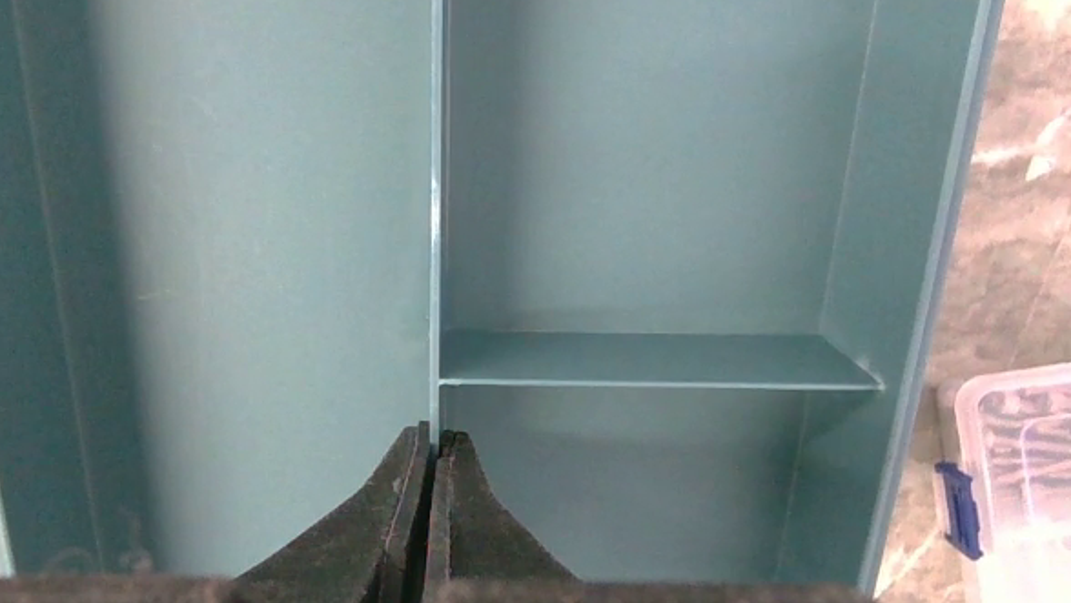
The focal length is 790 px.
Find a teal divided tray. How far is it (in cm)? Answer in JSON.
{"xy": [498, 173], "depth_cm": 14.0}
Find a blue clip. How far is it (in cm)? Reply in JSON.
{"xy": [964, 529], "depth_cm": 24.9}
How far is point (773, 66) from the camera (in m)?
0.135
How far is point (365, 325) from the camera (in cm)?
14.8
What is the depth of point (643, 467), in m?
0.158
